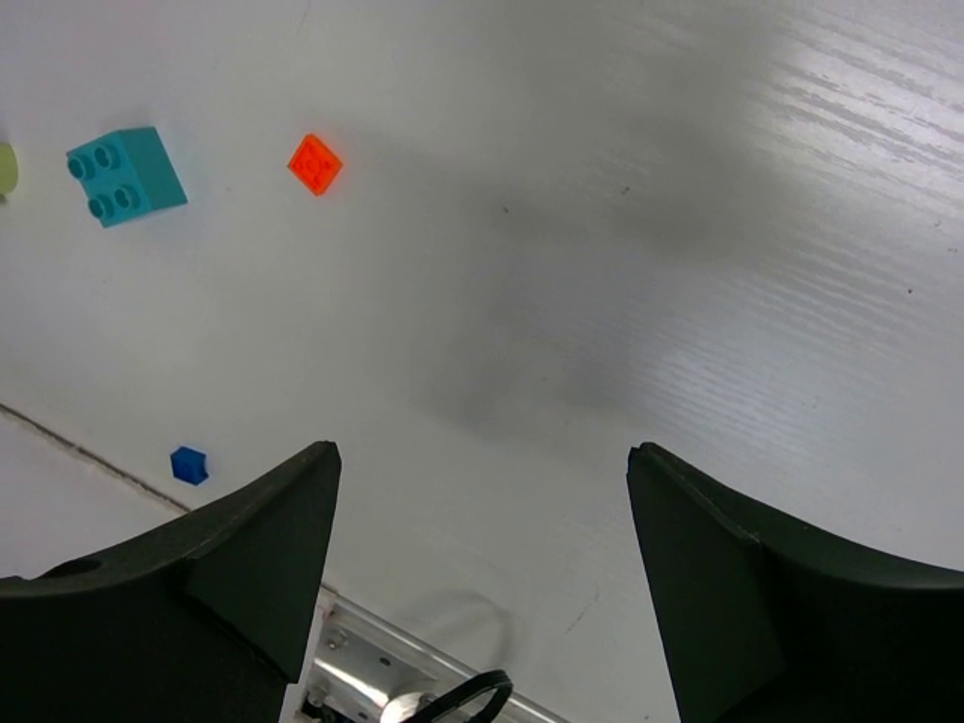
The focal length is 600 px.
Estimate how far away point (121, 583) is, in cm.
6.5
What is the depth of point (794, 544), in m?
0.083
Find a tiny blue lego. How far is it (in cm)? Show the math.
Location: (186, 464)
Edges: (186, 445), (192, 484)
Size in pixels = sqrt((192 - 186)^2 + (484 - 445)^2) = 39 px
True size: about 2.1 cm
Distance = focal length * true size / size in pixels = 600 * 2.1 / 39 = 32.3 cm
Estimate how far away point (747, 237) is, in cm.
18.4
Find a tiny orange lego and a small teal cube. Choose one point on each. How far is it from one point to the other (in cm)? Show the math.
Tiny orange lego: at (314, 163), depth: about 22.1 cm
Small teal cube: at (125, 175), depth: about 23.0 cm
Gap in the image plane: about 7.7 cm
Depth gap = 23.0 - 22.1 = 0.9 cm
Distance = sqrt(gap in the image plane^2 + depth gap^2) = sqrt(7.7^2 + 0.9^2) = 7.8 cm
